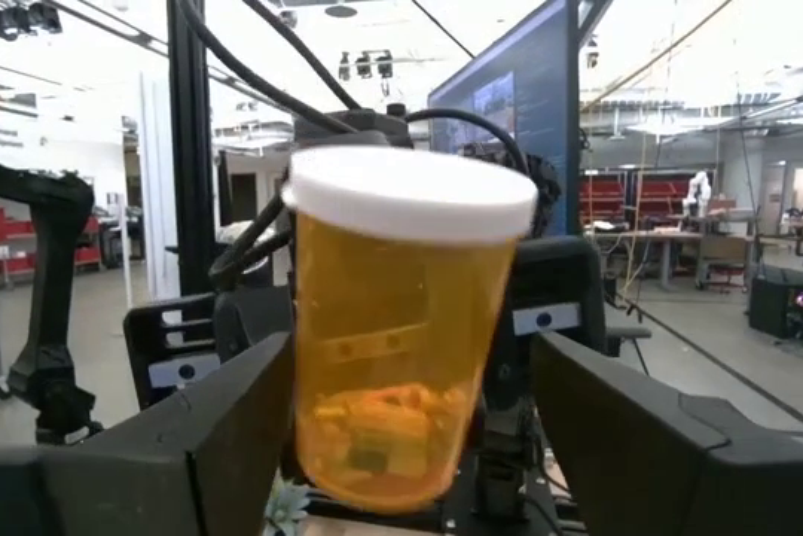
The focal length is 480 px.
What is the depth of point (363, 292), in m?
0.086
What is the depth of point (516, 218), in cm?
8.4
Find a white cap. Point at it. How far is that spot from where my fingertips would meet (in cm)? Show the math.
Where the fingertips would meet: pixel (416, 352), depth ≈ 10.9 cm
White cap: pixel (400, 194), depth ≈ 8.0 cm
Forward = object depth - fingertip depth = 8.0 - 10.9 = -2.9 cm
Right of the fingertips ≈ -0.5 cm
Down from the fingertips ≈ -3.1 cm
Straight-line distance = √(forward² + right² + down²) = √((-2.9)² + (-0.5)² + (-3.1)²) = 4.3 cm
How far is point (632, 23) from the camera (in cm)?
409.1
